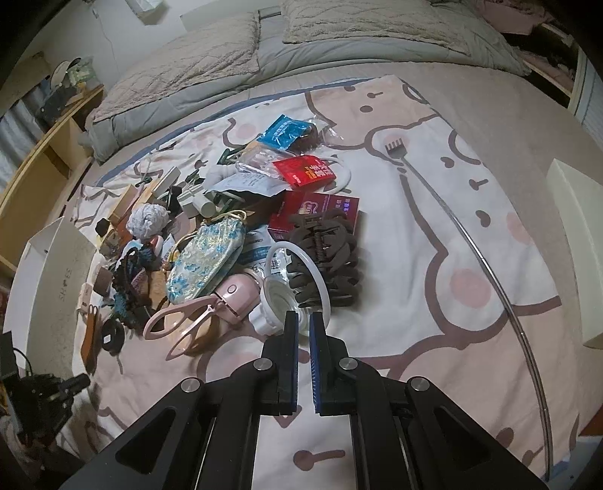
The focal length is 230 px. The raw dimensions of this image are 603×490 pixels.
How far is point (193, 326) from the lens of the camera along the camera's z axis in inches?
7.37

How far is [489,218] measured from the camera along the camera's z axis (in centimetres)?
20.2

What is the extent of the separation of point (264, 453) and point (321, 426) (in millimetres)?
57

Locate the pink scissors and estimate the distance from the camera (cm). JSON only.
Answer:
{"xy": [236, 297], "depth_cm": 20.4}

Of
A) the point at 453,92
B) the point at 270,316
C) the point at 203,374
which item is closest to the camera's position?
the point at 270,316

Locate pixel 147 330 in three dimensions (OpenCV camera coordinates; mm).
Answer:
(-116, 53, 139)

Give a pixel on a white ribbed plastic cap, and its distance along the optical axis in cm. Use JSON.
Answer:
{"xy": [277, 302], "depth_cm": 17.9}

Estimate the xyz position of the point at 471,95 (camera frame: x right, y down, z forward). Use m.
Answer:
(0.409, -0.400, 0.346)

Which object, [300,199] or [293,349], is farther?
[300,199]

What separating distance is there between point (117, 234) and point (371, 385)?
457 millimetres

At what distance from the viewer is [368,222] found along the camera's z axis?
0.239m

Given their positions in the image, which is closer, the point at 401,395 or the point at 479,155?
the point at 401,395

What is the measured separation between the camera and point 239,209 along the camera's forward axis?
0.249 metres

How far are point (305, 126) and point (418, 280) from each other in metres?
0.259

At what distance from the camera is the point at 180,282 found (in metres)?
0.216

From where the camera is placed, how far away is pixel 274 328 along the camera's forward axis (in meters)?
0.180

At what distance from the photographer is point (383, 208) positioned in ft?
0.795

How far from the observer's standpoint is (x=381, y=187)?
0.844ft

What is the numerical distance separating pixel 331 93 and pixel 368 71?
0.851ft
